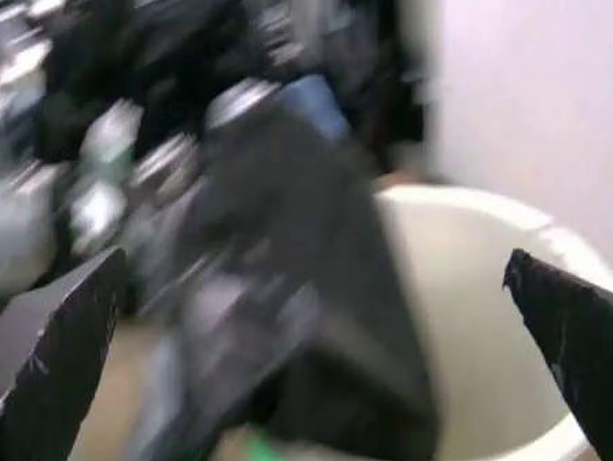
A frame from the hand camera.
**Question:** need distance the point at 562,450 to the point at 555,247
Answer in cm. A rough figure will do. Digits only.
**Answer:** 13

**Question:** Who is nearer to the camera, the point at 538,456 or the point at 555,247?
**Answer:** point at 538,456

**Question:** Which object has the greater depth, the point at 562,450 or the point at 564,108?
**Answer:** point at 564,108

